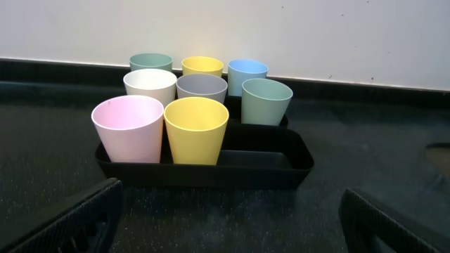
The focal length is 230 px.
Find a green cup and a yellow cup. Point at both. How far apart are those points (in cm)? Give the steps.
Green cup: pixel (264, 104), depth ≈ 31.7 cm
Yellow cup: pixel (195, 115), depth ≈ 29.5 cm
Difference across the image ≈ 9.5 cm
Depth difference = 31.7 - 29.5 = 2.2 cm
Distance = sqrt(difference across the image^2 + depth difference^2) = sqrt(9.5^2 + 2.2^2) = 9.8 cm
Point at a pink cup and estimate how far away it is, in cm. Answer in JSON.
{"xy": [127, 117], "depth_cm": 28.2}
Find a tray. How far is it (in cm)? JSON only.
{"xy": [255, 154], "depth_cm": 34.9}
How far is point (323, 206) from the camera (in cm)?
28.1
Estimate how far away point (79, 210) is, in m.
0.07
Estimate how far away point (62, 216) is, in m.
0.07
